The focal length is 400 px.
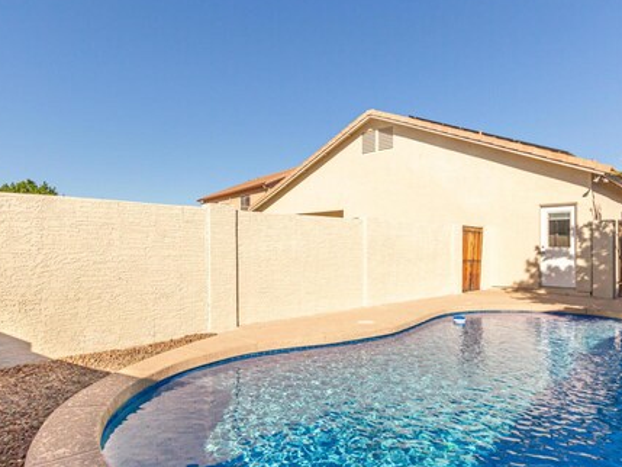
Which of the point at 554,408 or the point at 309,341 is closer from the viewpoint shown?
the point at 554,408

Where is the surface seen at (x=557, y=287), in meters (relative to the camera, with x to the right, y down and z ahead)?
(9.12, 2.00, 14.14)

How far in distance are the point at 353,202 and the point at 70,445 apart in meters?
16.7

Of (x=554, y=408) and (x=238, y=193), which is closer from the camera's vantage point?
(x=554, y=408)

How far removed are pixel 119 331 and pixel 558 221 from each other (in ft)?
47.6

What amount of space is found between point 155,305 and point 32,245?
7.30ft

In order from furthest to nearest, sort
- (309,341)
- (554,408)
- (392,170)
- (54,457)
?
(392,170) → (309,341) → (554,408) → (54,457)

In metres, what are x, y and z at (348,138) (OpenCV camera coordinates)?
(1.91, -4.63, 19.37)

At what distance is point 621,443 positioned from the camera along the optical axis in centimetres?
406

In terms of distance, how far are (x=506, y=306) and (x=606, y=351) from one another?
12.2ft

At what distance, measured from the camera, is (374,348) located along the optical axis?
26.2 ft

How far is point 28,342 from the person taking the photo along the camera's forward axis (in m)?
6.25

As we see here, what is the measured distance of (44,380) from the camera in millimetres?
5421

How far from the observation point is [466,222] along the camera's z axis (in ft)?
52.3

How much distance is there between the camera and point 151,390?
18.3 ft

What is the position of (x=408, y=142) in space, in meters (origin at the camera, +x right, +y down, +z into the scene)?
(4.36, -4.01, 17.47)

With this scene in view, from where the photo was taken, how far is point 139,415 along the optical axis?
491 centimetres

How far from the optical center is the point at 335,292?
11.1m

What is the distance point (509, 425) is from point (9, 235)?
7392mm

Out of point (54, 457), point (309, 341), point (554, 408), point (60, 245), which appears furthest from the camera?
point (309, 341)

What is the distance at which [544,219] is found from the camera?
1439 centimetres

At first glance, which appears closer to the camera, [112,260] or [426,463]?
[426,463]

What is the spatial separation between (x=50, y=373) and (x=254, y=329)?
12.5ft
